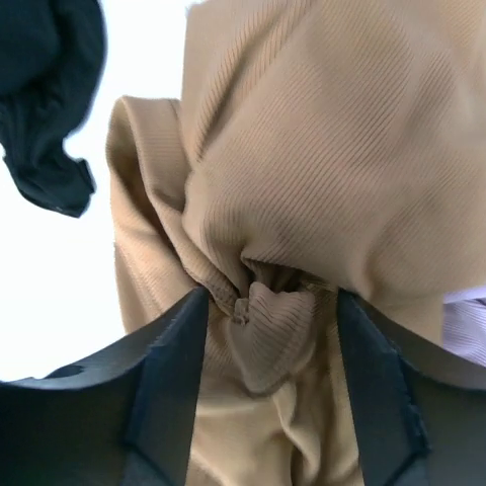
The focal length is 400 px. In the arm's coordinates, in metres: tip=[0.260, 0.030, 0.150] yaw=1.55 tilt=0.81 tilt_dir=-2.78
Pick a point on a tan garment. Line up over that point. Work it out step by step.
Tan garment: pixel (346, 146)
Where the gripper would land: (272, 299)
Offset right in the picture ≈ 0.029 m
Offset up in the picture ≈ 0.054 m
Picture right, in the arm's axes = (cos(yaw), sin(yaw)) = (cos(1.55), sin(1.55)) = (0.021, 1.000)
Picture up, in the arm's axes = (-sin(yaw), cos(yaw)) = (-1.000, 0.021)
Move = offset right × picture right + offset up × picture up = 0.029 × (0.021, 1.000) + 0.054 × (-1.000, 0.021) = (-0.053, 0.030) m
Target = tip + move = (0.260, 0.030) + (-0.053, 0.030) = (0.207, 0.060) m
Distance to move = √((-0.053)² + 0.030²) = 0.061 m
Lined up before the move (within 0.02 m)? 0.061 ≥ 0.02, so no
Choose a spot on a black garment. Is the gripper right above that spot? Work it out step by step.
Black garment: pixel (26, 58)
Where the gripper would land: (272, 299)
Offset right in the picture ≈ -0.232 m
Offset up in the picture ≈ 0.140 m
Picture right, in the arm's axes = (cos(yaw), sin(yaw)) = (cos(1.55), sin(1.55)) = (0.021, 1.000)
Picture up, in the arm's axes = (-sin(yaw), cos(yaw)) = (-1.000, 0.021)
Move = offset right × picture right + offset up × picture up = -0.232 × (0.021, 1.000) + 0.140 × (-1.000, 0.021) = (-0.145, -0.229) m
Target = tip + move = (0.260, 0.030) + (-0.145, -0.229) = (0.115, -0.199) m
Distance to move = √((-0.145)² + (-0.229)²) = 0.271 m
Lined up (within 0.02 m)? 0.271 ≥ 0.02, so no
